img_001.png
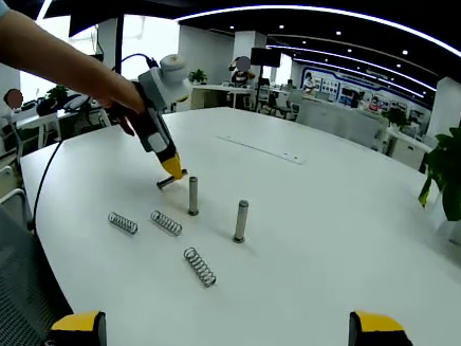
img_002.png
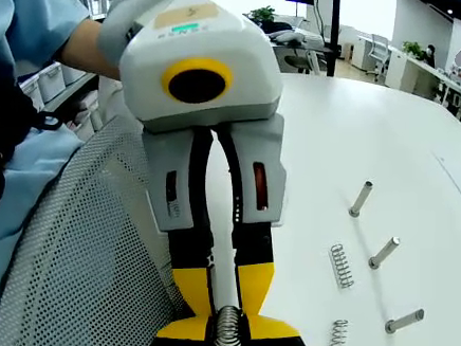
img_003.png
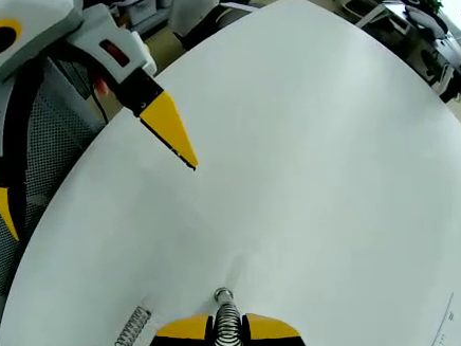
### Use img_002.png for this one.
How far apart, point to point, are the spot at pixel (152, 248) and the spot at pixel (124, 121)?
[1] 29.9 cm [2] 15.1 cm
2

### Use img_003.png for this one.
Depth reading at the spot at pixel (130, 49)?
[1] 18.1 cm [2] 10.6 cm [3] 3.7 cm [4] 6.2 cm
2

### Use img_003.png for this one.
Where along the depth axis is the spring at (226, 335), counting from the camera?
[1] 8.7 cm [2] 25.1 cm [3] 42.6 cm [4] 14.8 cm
1

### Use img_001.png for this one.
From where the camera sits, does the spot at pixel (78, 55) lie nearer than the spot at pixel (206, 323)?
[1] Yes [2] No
2

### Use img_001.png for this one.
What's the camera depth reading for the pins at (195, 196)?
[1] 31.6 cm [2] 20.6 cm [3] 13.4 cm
1

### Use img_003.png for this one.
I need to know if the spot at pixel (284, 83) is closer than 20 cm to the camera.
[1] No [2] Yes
1

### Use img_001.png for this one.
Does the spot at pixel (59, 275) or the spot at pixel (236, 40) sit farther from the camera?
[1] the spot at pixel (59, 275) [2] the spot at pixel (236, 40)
2

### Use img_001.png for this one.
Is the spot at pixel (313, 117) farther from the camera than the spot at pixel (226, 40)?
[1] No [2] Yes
1

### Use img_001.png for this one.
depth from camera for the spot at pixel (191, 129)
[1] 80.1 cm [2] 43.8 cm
1

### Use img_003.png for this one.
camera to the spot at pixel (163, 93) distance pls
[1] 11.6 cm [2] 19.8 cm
1

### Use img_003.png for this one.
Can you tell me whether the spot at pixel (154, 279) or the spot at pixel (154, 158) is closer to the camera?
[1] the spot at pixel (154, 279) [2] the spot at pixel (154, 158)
1

